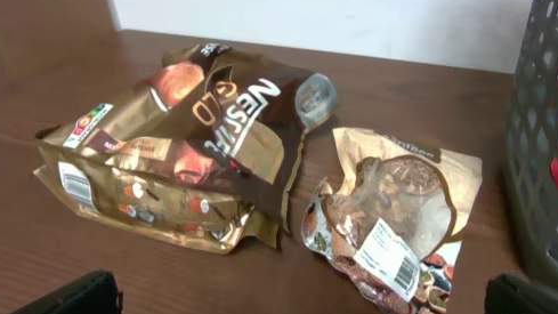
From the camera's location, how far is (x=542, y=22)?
26.6 centimetres

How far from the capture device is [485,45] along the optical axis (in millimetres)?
523

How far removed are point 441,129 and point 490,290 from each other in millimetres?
367

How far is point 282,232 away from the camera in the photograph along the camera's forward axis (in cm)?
31.4

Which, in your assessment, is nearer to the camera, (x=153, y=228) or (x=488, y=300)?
(x=488, y=300)

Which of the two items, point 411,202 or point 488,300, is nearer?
point 488,300

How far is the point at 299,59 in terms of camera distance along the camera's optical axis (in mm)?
587

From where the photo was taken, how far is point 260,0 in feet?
1.967

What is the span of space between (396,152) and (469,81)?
26.9cm

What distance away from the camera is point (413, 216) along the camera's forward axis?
299mm

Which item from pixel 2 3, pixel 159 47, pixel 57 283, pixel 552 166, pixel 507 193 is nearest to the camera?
pixel 552 166

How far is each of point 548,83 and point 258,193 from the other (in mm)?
225

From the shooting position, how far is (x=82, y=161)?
29.5 cm

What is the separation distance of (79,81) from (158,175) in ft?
1.202

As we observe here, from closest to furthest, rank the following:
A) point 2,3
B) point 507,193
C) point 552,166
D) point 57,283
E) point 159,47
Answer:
point 552,166, point 57,283, point 507,193, point 2,3, point 159,47

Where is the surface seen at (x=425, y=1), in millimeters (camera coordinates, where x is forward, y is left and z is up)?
(518, -209, 222)

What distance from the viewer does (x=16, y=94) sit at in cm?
53.0

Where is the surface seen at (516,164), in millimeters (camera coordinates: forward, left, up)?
(311, -209, -7)

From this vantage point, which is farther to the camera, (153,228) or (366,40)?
(366,40)

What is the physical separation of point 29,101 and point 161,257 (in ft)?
1.170

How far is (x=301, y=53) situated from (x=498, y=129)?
1.060ft

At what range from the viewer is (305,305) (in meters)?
0.260

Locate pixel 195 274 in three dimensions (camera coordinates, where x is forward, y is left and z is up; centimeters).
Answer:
(28.6, 6.3, -9.0)
